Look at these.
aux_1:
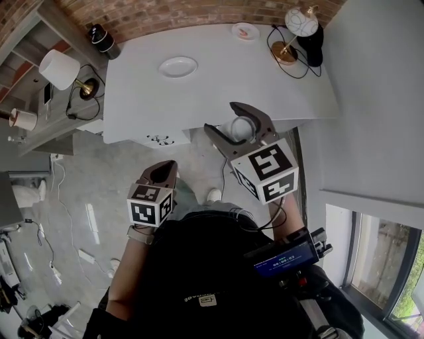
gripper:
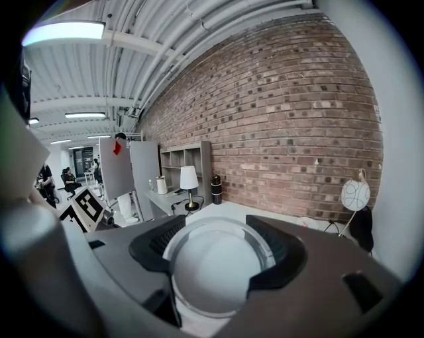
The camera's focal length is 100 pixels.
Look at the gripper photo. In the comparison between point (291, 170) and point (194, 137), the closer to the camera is point (291, 170).
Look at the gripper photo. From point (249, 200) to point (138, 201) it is one hundred seventy-four centimetres.
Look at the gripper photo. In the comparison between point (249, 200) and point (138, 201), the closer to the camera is point (249, 200).
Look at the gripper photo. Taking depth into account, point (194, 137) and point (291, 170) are ninety-seven centimetres apart.
